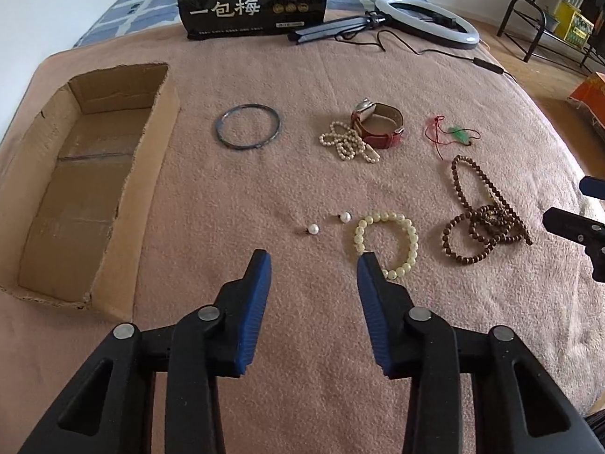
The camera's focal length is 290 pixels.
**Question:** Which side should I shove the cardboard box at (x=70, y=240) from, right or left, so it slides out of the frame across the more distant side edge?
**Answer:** Left.

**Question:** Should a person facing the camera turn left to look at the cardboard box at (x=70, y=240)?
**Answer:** No.

